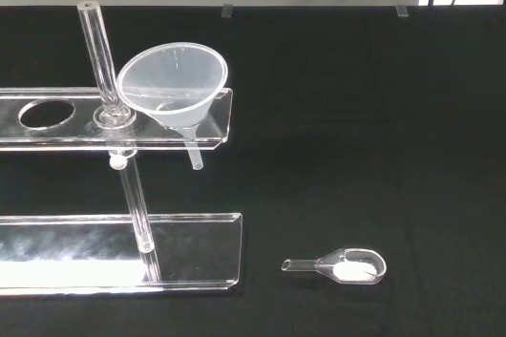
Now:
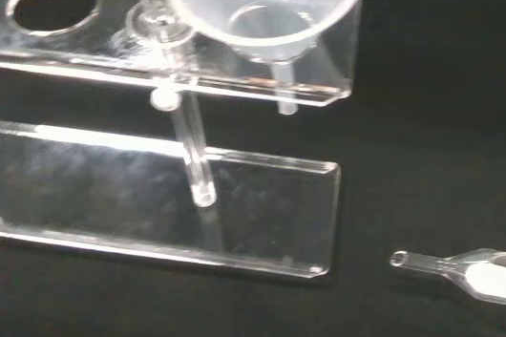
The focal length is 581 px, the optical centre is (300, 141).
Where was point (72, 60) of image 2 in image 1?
[60, 141]
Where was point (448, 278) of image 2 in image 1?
[320, 273]
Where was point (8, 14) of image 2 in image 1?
[18, 121]
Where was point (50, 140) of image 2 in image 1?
[27, 225]
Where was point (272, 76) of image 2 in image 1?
[183, 136]
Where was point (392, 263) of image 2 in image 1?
[282, 268]
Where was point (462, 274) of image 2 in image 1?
[329, 268]
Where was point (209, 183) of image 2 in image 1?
[149, 234]
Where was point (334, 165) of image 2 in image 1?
[238, 214]
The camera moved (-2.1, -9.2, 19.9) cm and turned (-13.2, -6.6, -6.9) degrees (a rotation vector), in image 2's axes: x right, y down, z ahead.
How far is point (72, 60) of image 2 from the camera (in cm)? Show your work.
Same point in image 1: (60, 141)
Lens distortion: small
With the camera's turn undone = (60, 141) rotated by (13.2, 6.6, 6.9) degrees = (139, -17)
Shift in y = -17 − 60 = -77 px
Pixels from centre = -17 − 141 = -158 px
Depth = (focal length × move down − pixels from centre × move ahead) / shift = (581 × (-9.2) − (-158) × 19.9) / (-77) = (-5345.2 − (-3144.2)) / (-77) = -2201 / (-77) = 28.6 cm
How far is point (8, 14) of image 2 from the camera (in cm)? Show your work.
Same point in image 1: (18, 121)
Lens distortion: small
With the camera's turn undone = (18, 121) rotated by (13.2, 6.6, 6.9) degrees = (100, -42)
Shift in x = 100 − 8 = 92 px
Pixels from centre = 100 − 300 = -200 px
Depth = (focal length × move right − pixels from centre × move ahead) / shift = (581 × (-2.1) − (-200) × 19.9) / 92 = (-1220.1 − (-3980)) / 92 = 2759.9 / 92 = 30.0 cm
